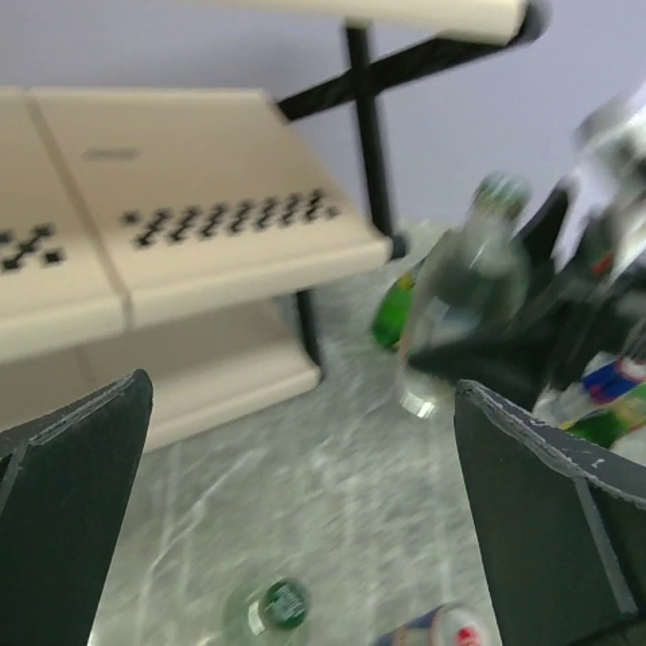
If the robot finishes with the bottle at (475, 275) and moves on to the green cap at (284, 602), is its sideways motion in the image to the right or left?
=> Left.
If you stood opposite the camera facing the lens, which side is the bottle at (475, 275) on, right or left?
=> Left.
